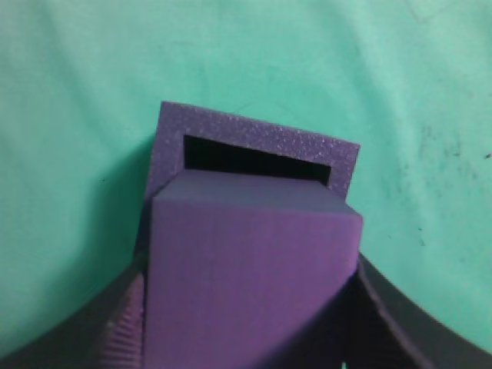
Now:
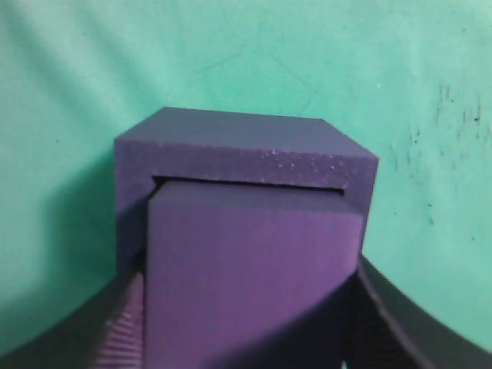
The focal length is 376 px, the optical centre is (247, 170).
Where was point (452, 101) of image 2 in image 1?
[434, 139]
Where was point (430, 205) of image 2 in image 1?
[420, 229]
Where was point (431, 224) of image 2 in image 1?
[423, 246]
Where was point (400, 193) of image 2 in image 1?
[393, 218]
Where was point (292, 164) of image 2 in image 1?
moved
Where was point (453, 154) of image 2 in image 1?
[438, 185]
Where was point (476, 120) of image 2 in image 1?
[456, 155]
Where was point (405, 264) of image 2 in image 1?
[401, 283]
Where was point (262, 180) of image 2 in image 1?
moved
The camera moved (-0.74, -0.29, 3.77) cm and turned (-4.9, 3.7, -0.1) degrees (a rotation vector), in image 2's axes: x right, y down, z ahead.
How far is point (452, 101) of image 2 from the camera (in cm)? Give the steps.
Match in image 1: (434, 139)
Lens distortion: small
With the camera's turn undone = (434, 139) rotated by (4.9, -3.7, 0.1) degrees = (406, 108)
Disparity in x = 406 − 452 = -46 px
Pixels from centre = 406 − 247 = 159 px
Depth = (focal length × move right − pixels from centre × move ahead) / disparity = (376 × (-0.74) − 159 × 3.77) / (-46) = (-278.24 − 599.43) / (-46) = -877.67 / (-46) = 19.1 cm
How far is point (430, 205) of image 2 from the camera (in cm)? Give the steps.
Match in image 1: (420, 229)
Lens distortion: small
With the camera's turn undone = (420, 229) rotated by (4.9, -3.7, 0.1) degrees = (390, 196)
Disparity in x = 390 − 430 = -40 px
Pixels from centre = 390 − 247 = 143 px
Depth = (focal length × move right − pixels from centre × move ahead) / disparity = (376 × (-0.74) − 143 × 3.77) / (-40) = (-278.24 − 539.11) / (-40) = -817.35 / (-40) = 20.4 cm
